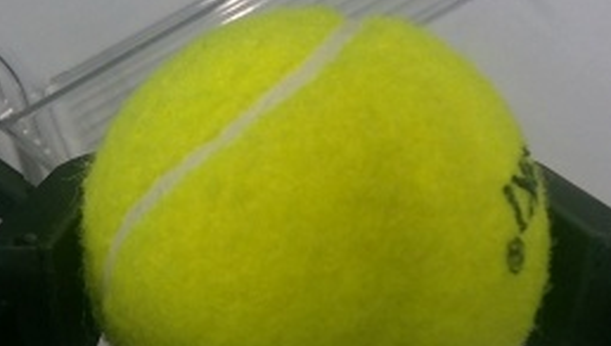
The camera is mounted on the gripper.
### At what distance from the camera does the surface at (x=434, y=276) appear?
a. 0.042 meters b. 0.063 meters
b. 0.063 meters

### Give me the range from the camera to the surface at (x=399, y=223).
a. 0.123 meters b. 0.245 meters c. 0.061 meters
c. 0.061 meters

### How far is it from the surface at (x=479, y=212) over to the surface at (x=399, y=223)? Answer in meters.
0.012 meters

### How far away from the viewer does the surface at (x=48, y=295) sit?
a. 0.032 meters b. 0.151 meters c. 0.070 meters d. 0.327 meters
c. 0.070 meters

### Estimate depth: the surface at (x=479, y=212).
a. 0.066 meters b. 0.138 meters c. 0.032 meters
a. 0.066 meters

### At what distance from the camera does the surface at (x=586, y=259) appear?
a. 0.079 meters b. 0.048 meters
a. 0.079 meters

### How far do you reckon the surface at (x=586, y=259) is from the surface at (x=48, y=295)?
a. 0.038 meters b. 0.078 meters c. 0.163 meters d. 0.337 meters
b. 0.078 meters

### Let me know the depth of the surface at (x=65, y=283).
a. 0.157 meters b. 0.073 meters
b. 0.073 meters

